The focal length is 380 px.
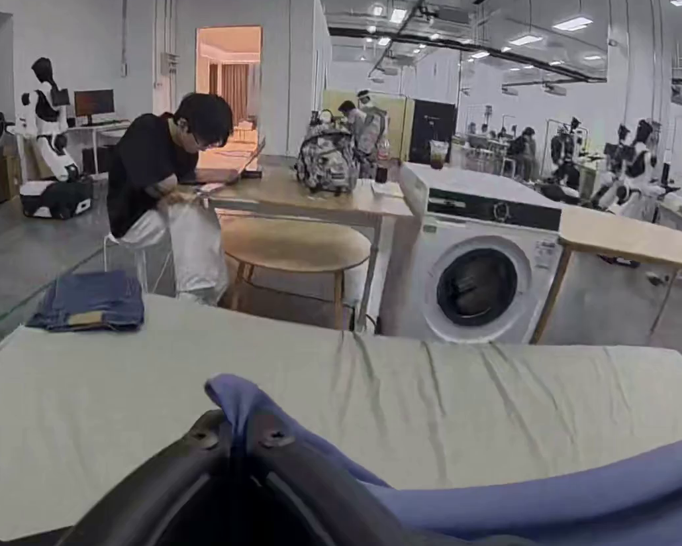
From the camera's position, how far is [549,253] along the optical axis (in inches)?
56.89

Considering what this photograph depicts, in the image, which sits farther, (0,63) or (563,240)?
(0,63)

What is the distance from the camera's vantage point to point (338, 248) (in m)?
1.809

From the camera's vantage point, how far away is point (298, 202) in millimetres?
1430

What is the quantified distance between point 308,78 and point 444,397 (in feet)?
19.615

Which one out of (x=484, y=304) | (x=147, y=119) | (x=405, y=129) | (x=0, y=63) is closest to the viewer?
(x=147, y=119)

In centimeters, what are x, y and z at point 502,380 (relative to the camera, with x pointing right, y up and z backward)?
(39.1, -24.9, -84.4)

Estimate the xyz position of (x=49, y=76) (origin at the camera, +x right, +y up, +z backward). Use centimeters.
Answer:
(-254.2, 182.4, -237.9)

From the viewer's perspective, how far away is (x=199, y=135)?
1.292 meters

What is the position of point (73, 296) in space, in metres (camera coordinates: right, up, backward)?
(-0.650, -0.070, -0.764)

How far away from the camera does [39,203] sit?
2635 mm

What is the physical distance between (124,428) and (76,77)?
5.626 m

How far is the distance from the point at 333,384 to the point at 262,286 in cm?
168.6

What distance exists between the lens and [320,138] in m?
1.539

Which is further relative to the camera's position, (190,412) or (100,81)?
(100,81)

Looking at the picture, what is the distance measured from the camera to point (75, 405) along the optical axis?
527 millimetres

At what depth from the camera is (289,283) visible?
8.081 feet

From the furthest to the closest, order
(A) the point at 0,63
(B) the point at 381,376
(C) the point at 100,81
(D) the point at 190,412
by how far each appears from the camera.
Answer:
(C) the point at 100,81 → (A) the point at 0,63 → (B) the point at 381,376 → (D) the point at 190,412

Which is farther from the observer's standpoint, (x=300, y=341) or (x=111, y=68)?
(x=111, y=68)

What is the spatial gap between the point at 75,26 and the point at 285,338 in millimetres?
5763

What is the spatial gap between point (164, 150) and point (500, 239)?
1.367 metres

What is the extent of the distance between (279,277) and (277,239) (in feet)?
2.435

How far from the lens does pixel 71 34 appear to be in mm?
3604
